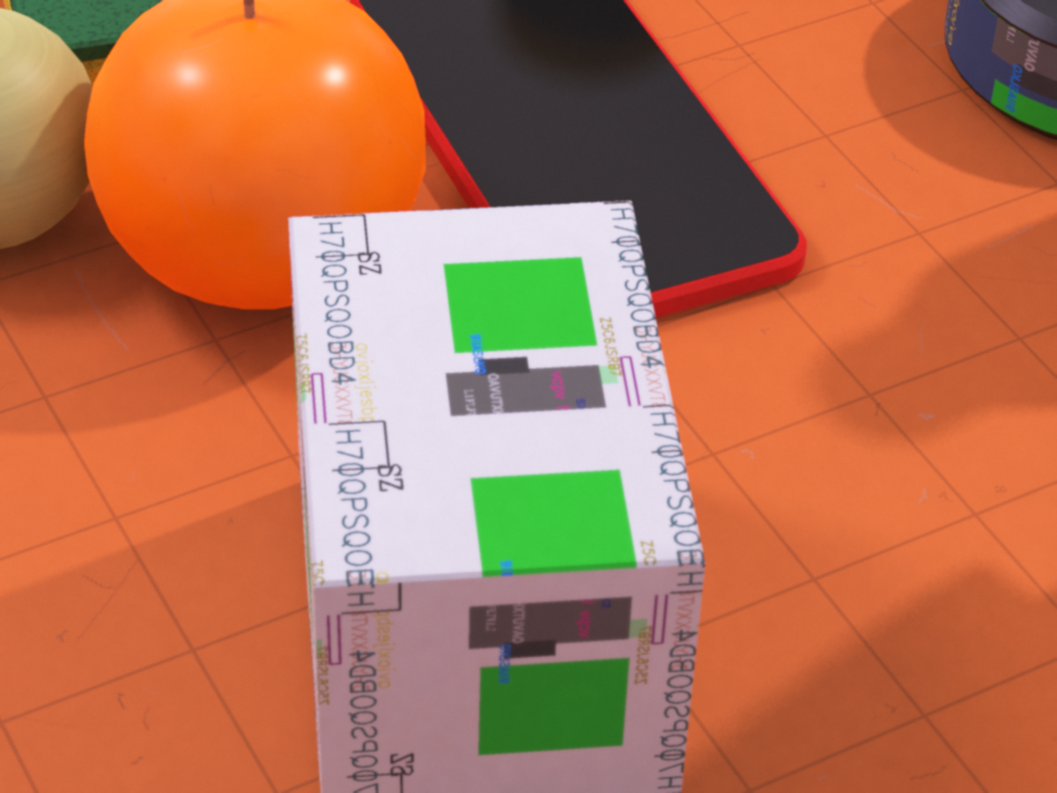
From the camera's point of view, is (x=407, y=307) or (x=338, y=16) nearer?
(x=407, y=307)

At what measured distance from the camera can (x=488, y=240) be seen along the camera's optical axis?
1.798 ft

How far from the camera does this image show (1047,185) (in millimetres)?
685

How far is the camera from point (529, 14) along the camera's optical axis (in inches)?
28.21

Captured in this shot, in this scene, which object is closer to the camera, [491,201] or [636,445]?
[636,445]

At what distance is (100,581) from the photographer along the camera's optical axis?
584 mm

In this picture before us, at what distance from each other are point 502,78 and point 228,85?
117mm

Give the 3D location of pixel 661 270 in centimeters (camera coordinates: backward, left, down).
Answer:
(-64.7, -3.1, -3.0)

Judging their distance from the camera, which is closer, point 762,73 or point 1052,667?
point 1052,667

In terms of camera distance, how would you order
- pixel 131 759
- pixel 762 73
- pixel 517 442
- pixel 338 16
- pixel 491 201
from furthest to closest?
pixel 762 73 → pixel 491 201 → pixel 338 16 → pixel 131 759 → pixel 517 442

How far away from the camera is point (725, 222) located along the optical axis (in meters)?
0.66

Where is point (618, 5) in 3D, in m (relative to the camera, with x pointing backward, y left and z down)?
(-0.720, -0.024, -0.102)

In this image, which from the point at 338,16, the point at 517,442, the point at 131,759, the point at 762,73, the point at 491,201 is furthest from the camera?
the point at 762,73

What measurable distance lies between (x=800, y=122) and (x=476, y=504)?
9.28 inches

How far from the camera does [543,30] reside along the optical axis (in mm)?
712

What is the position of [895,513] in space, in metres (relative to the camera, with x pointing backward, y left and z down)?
(-0.604, -0.080, 0.025)

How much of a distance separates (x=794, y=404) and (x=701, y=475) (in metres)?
0.03

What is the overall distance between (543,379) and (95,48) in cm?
20.8

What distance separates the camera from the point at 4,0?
28.25 inches

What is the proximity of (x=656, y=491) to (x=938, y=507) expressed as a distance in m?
0.12

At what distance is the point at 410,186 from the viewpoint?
623 millimetres

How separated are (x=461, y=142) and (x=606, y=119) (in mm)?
37

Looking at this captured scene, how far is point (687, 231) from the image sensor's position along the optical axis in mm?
657
